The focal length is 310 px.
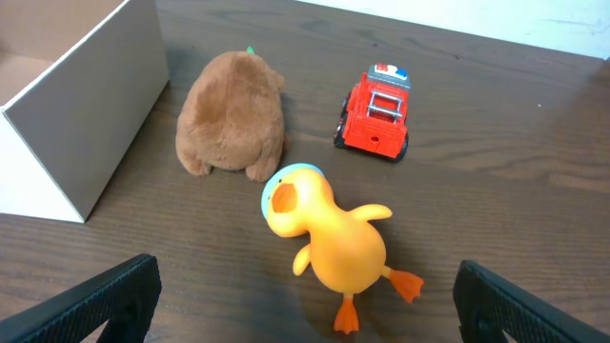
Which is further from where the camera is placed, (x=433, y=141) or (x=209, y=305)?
(x=433, y=141)

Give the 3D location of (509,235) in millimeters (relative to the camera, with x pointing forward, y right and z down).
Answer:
(270, 182, 58)

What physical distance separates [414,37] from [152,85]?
41.2 centimetres

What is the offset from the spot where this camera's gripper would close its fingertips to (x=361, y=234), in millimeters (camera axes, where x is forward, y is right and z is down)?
(93, 36, 4)

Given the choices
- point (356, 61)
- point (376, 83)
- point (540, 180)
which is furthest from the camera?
point (356, 61)

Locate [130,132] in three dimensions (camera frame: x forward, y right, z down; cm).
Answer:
(26.1, -14.6, -3.2)

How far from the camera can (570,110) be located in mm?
425

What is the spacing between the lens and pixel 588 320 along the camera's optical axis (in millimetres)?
229

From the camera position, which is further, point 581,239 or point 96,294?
point 581,239

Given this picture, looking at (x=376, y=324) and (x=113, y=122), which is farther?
(x=113, y=122)

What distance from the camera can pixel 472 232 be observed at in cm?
26.5

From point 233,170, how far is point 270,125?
5.0 cm

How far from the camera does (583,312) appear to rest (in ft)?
0.763

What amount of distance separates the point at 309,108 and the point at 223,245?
0.602 ft

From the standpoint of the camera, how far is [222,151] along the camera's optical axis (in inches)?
9.17

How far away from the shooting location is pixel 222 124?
0.227 metres

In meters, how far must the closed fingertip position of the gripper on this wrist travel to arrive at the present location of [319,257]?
0.097

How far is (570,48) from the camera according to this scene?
0.559 metres

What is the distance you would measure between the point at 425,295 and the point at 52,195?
0.260 meters

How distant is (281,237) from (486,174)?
0.736 ft

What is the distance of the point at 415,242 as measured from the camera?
251mm

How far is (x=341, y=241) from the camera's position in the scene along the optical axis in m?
0.184

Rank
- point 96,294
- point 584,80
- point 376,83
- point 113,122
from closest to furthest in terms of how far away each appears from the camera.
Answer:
1. point 96,294
2. point 113,122
3. point 376,83
4. point 584,80

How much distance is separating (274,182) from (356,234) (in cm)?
6.9

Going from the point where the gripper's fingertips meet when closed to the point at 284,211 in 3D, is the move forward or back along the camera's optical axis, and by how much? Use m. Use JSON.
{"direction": "forward", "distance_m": 0.120}

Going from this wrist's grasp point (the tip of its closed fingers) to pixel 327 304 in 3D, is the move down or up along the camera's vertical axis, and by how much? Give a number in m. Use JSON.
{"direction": "down", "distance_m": 0.056}

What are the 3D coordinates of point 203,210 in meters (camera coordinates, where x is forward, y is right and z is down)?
(0.242, -0.077, 0.031)
